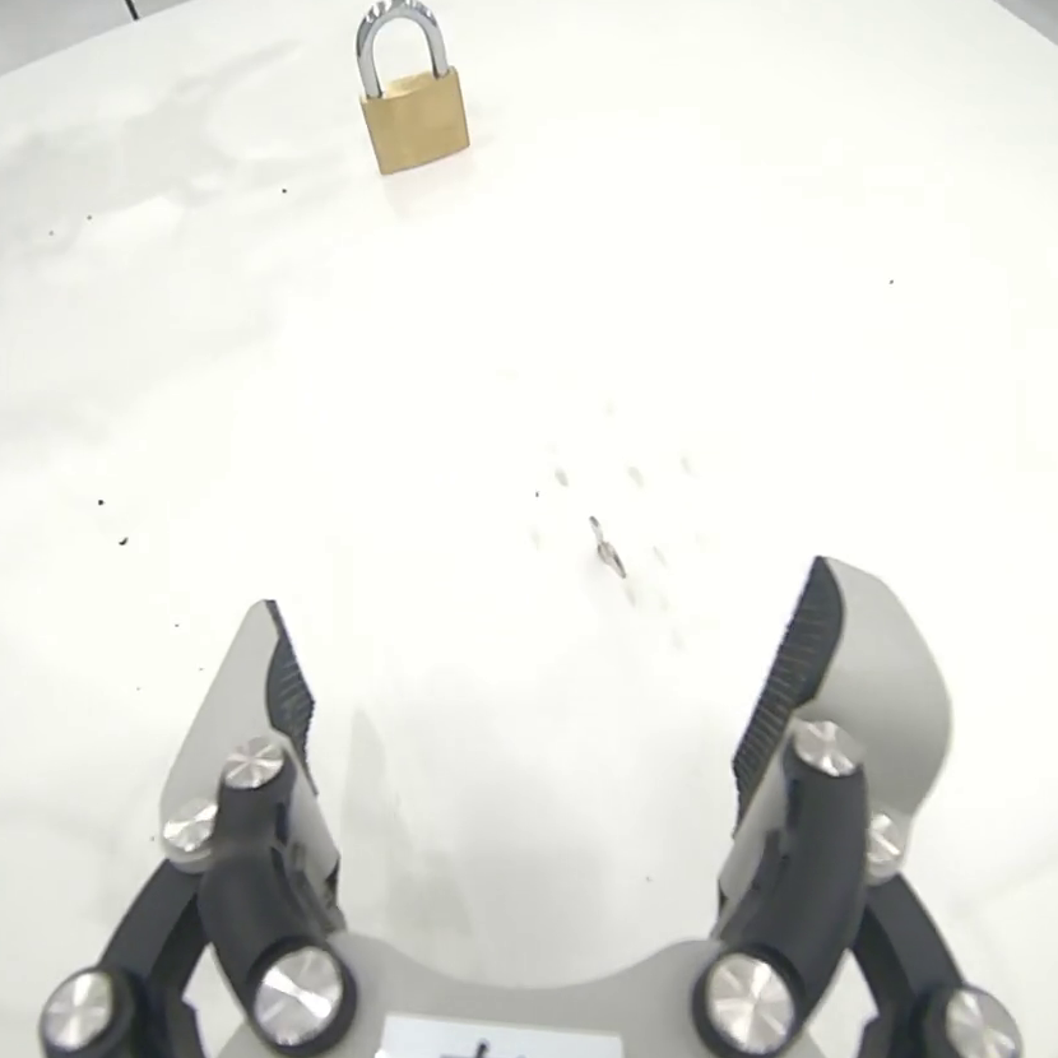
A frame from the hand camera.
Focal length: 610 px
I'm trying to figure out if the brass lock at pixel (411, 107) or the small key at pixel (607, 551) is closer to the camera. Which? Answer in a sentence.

Measured from the camera, the closer of the brass lock at pixel (411, 107) and the small key at pixel (607, 551) is the small key.

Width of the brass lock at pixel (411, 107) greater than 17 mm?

yes

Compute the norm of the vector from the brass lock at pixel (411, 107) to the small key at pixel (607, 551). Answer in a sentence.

The 3D distance between the brass lock at pixel (411, 107) and the small key at pixel (607, 551) comes to 8.8 in.

